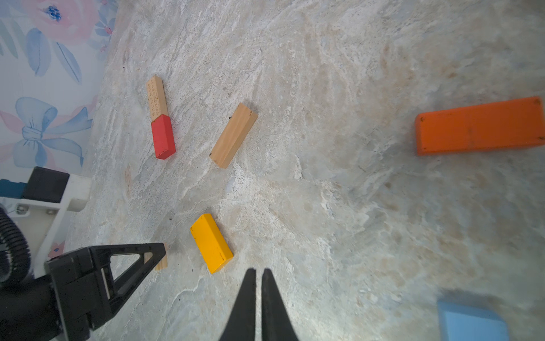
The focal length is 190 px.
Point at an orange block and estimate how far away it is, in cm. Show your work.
Pixel: (480, 130)
Opposite edges: (477, 105), (483, 151)
Size in the image = √((483 - 477)² + (151 - 105)²) = 46 px
Physical size ≈ 3.1 cm
Distance from the camera = focal length × physical size / size in the image = 190 × 3.1 / 46 = 12.8 cm
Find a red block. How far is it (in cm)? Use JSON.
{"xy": [163, 140], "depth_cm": 29.4}
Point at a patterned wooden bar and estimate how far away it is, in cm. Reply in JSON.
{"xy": [155, 97], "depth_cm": 31.6}
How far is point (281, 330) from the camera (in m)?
0.060
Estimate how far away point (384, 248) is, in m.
0.164
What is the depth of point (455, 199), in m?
0.147
